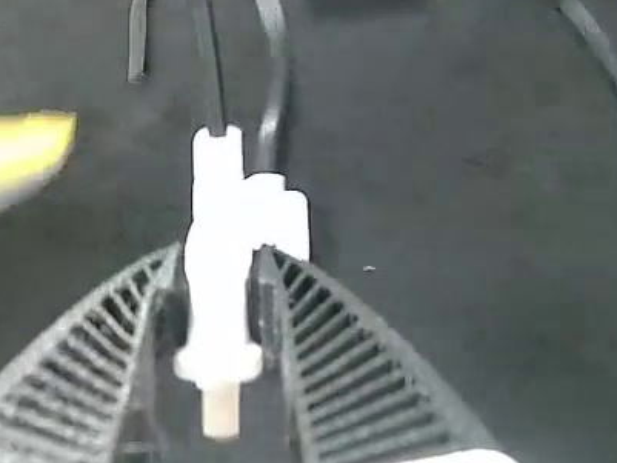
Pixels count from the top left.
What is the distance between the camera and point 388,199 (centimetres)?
The camera is 25.4 cm from point 388,199.

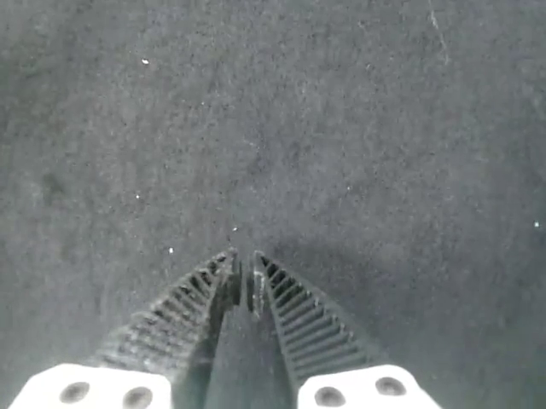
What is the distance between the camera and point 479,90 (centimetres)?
The camera is 13.7 cm from point 479,90.

